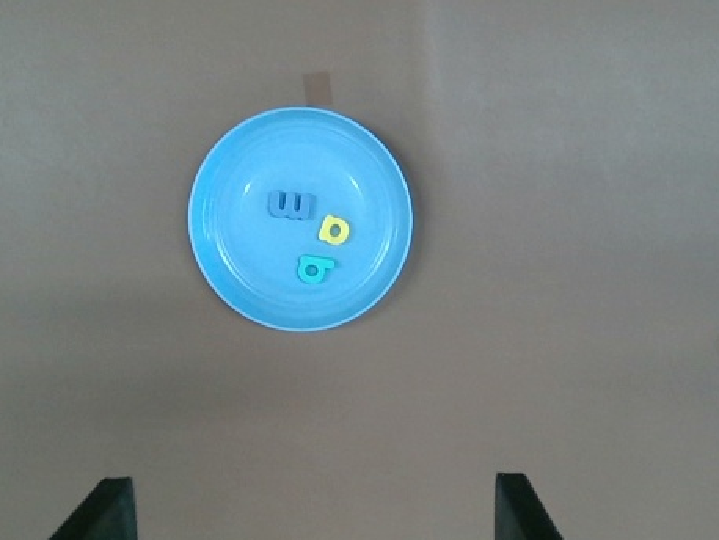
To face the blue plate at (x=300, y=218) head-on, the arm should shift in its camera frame up.
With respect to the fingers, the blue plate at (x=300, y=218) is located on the left.
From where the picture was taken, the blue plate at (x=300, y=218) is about 21.7 inches away.
